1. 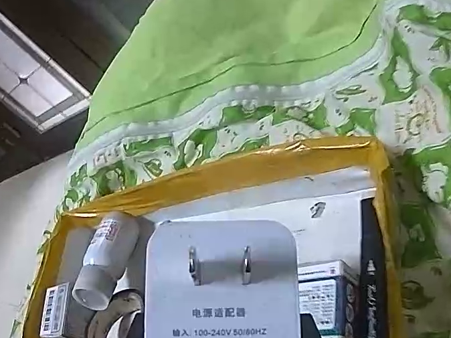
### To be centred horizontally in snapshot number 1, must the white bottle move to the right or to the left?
right

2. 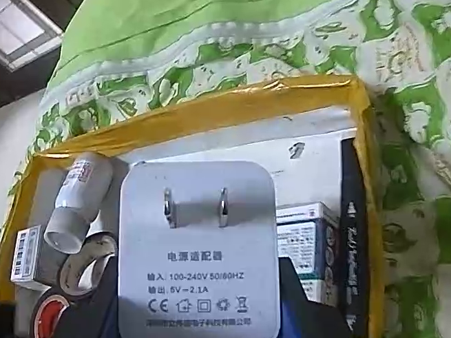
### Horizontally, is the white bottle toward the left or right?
left

